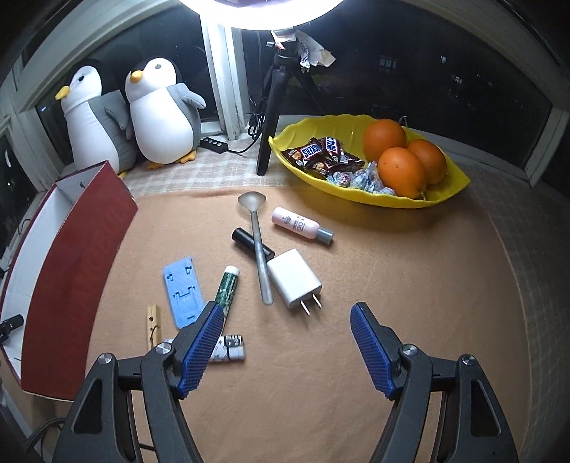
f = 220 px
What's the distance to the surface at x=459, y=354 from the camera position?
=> 0.163 m
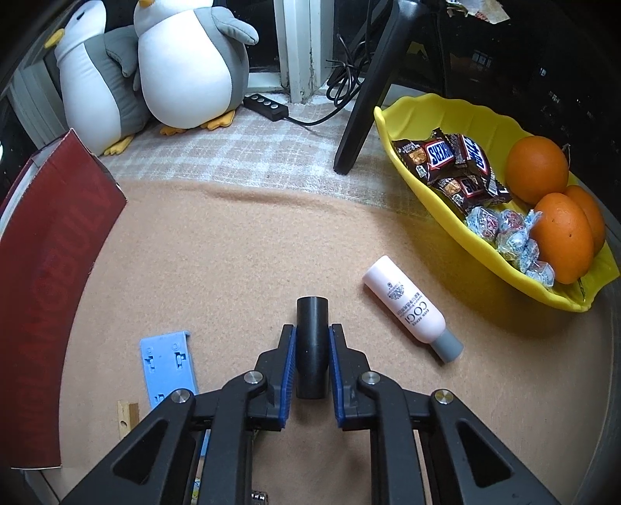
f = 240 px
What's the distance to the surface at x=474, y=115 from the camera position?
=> 0.165 m
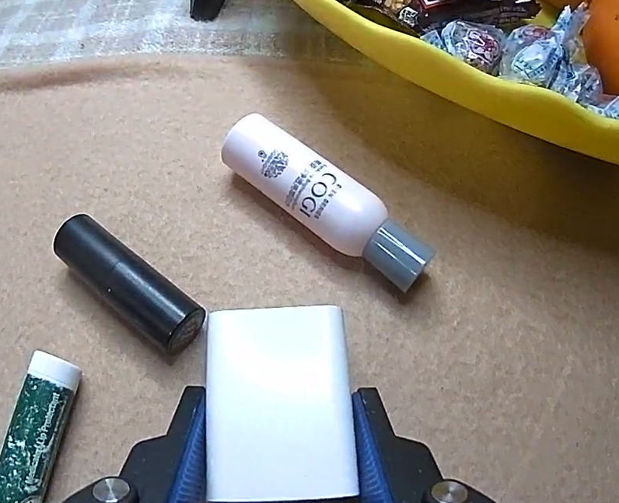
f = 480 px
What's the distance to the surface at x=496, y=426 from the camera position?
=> 0.125 m
